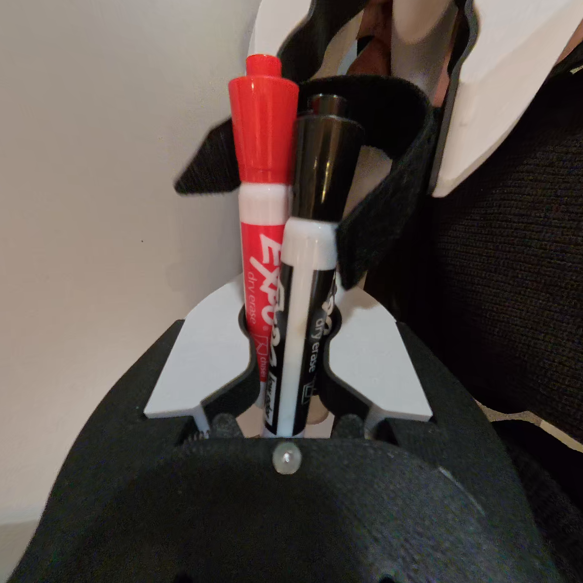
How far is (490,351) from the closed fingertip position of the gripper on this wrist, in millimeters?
186

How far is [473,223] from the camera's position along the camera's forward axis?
213 mm

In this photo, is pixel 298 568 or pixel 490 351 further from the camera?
pixel 490 351

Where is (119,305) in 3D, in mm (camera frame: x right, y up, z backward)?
(-111, -9, -157)

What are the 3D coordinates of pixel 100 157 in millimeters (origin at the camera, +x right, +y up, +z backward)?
(-107, 75, -137)

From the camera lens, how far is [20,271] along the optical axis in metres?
0.138

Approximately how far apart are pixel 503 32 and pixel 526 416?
0.376 metres

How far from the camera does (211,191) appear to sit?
0.099 metres

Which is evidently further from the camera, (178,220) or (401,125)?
(178,220)

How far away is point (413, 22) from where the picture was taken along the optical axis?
104 millimetres

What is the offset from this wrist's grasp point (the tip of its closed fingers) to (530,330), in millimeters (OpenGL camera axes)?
(173, -37, -31)

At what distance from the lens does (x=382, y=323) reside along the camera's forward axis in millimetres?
91

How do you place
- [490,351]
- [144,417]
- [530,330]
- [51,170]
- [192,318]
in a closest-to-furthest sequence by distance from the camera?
[144,417], [192,318], [51,170], [530,330], [490,351]

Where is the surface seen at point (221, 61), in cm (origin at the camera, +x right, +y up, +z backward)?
(-4.1, 13.5, -14.4)

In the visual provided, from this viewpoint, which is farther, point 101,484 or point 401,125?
point 401,125

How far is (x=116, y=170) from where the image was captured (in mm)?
141

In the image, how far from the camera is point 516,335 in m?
0.182

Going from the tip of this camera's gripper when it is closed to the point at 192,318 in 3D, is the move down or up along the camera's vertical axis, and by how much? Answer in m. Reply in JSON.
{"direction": "down", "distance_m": 0.019}

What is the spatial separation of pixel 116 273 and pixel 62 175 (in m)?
0.058

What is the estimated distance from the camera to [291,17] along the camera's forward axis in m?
0.079

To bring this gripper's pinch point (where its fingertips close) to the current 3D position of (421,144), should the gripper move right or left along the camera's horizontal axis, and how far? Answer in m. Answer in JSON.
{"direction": "right", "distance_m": 0.033}

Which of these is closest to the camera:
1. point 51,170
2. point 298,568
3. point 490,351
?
point 298,568

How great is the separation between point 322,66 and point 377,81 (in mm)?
47

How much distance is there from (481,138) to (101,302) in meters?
0.195

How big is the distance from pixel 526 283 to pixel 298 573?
228 millimetres

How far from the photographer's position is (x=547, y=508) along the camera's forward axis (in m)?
0.155

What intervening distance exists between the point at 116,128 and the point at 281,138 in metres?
0.129
